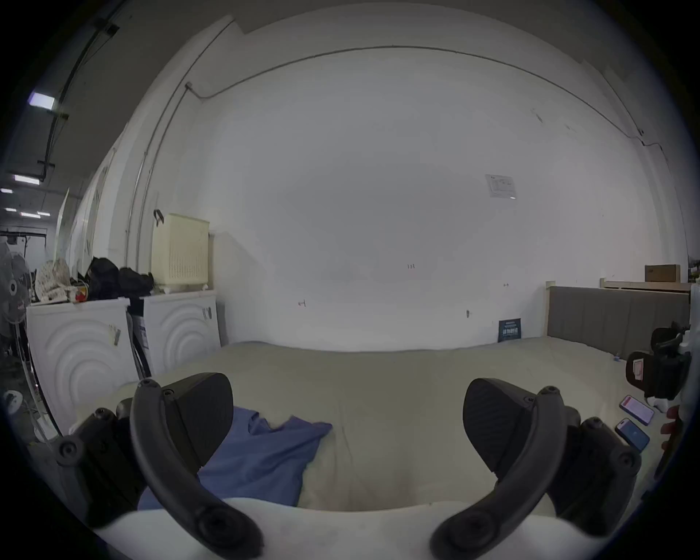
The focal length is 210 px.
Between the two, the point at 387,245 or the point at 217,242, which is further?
the point at 217,242

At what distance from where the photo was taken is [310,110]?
1.197m

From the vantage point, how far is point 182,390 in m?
0.050

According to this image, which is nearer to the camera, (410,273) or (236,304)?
(410,273)

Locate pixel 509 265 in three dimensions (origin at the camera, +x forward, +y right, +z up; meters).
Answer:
(1.023, 0.968, 0.091)

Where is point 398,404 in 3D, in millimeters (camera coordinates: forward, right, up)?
(550, 146, -377)

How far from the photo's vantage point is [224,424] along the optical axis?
0.215 ft

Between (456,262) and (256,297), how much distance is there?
1252mm

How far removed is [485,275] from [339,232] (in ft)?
2.949

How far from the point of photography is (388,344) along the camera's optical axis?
1.129m

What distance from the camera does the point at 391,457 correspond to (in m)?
0.330

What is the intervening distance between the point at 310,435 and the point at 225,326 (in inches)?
48.41

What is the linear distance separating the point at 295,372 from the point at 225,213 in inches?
48.64

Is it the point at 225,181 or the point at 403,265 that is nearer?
the point at 403,265

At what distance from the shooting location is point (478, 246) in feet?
3.467

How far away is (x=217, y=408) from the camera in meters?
0.065

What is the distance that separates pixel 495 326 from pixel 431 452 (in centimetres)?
99.8

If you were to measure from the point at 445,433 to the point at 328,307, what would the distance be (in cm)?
90.7

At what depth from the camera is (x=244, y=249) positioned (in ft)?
4.189

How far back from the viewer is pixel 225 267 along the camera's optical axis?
51.41 inches

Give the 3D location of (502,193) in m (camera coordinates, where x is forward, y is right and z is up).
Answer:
(1.022, 0.976, 0.563)
